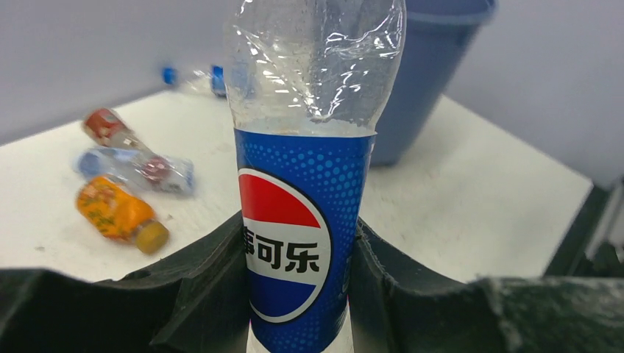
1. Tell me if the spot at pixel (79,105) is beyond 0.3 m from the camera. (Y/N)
Y
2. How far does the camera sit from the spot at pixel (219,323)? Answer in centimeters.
9
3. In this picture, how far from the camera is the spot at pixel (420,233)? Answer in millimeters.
490
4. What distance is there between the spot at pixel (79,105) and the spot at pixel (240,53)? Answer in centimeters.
61
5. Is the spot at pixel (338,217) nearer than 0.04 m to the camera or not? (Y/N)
N
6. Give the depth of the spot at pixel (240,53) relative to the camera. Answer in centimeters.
9
